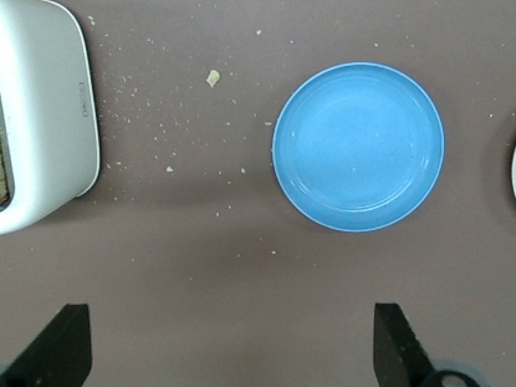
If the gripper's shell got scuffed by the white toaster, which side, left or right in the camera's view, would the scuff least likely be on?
right

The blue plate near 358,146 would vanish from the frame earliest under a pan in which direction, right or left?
left

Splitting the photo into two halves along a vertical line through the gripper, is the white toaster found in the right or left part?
left

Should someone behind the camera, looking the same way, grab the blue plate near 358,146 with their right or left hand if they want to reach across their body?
left

